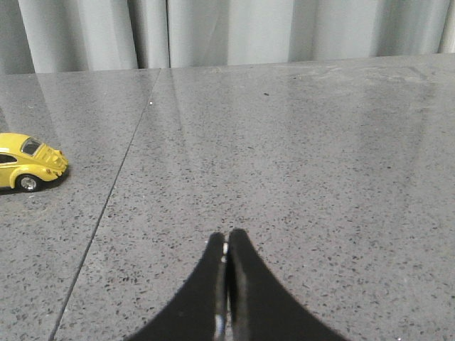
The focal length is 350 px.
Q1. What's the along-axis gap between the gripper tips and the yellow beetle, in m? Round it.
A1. 0.17 m

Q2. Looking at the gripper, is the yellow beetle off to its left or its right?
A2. Left

